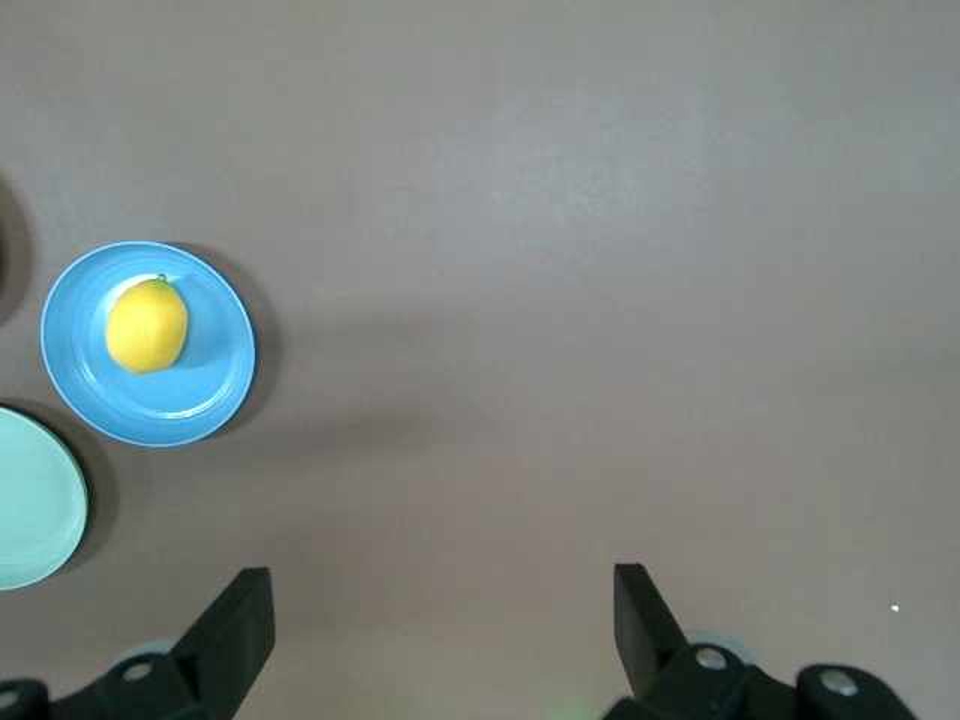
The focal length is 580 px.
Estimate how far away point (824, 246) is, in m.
0.585
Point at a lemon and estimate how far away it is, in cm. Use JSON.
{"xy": [147, 315], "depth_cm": 51.5}
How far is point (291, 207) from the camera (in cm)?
56.5
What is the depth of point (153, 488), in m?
0.615
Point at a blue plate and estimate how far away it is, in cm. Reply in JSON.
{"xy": [165, 408], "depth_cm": 58.4}
